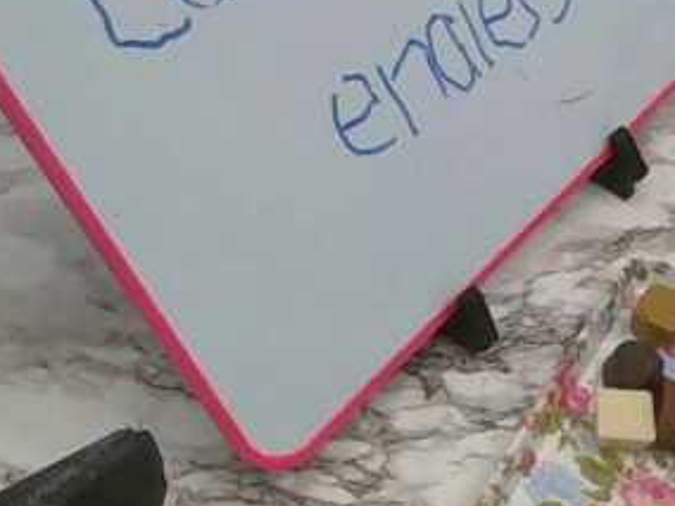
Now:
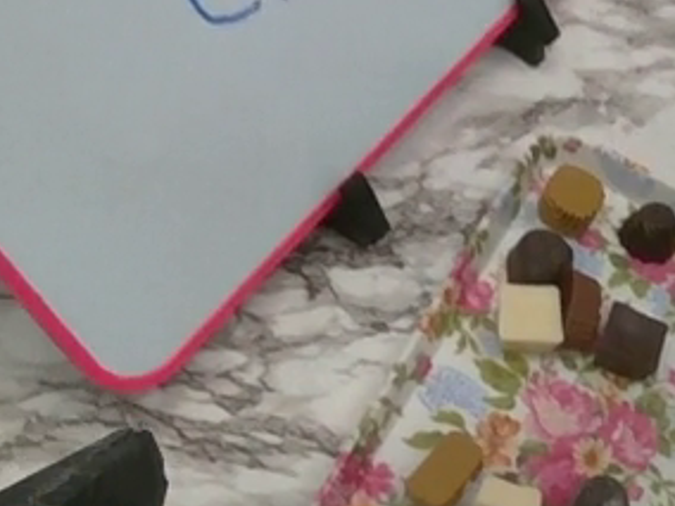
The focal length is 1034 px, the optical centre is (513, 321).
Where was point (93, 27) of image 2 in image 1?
[264, 155]
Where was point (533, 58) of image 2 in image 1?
[624, 192]
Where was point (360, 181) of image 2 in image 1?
[474, 294]
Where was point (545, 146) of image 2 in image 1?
[637, 267]
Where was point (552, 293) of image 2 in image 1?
[645, 397]
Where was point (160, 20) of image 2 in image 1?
[314, 150]
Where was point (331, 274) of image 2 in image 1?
[445, 377]
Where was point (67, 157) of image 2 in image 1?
[236, 263]
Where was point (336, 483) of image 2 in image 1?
out of view
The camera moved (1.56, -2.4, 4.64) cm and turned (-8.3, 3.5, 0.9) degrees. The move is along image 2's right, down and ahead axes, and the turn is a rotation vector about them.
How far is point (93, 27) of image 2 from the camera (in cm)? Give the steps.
In image 1: (264, 155)
Lens distortion: small
Corrected for the turn = (264, 155) rotated by (8.3, -3.5, -0.9) degrees = (182, -3)
Disparity in x = 182 - 93 = 89 px
Pixels from centre = 182 - 513 = -331 px
Depth = (focal length * move right - pixels from centre * move ahead) / disparity = (1034 * 1.56 - (-331) * 4.64) / 89 = (1613.04 - (-1535.84)) / 89 = 3148.88 / 89 = 35.4 cm
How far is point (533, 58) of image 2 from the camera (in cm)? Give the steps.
In image 1: (624, 192)
Lens distortion: small
Corrected for the turn = (624, 192) rotated by (8.3, -3.5, -0.9) degrees = (559, 36)
Disparity in x = 559 - 533 = 26 px
Pixels from centre = 559 - 513 = 46 px
Depth = (focal length * move right - pixels from centre * move ahead) / disparity = (1034 * 1.56 - 46 * 4.64) / 26 = (1613.04 - 213.44) / 26 = 1399.6 / 26 = 53.8 cm
